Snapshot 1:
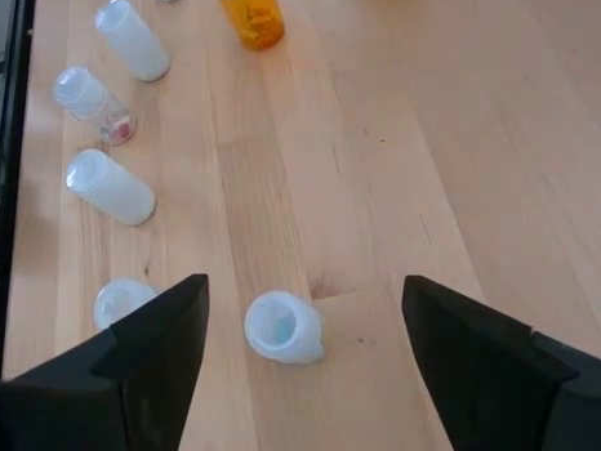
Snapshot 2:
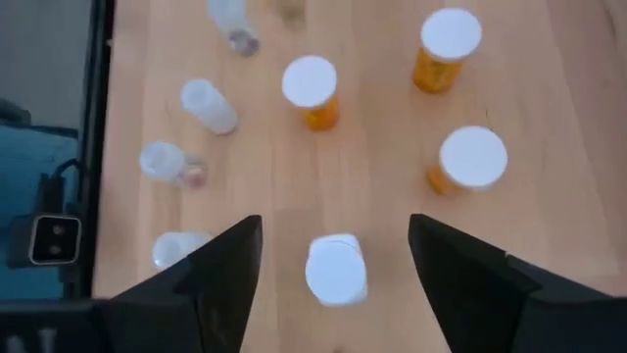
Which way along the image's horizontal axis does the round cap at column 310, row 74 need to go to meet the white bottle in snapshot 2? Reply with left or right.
Left.

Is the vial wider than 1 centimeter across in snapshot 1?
Yep.

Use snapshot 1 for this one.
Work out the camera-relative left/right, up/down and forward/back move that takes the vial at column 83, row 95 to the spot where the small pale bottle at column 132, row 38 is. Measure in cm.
3 centimeters to the right, 5 centimeters up, 2 centimeters forward.

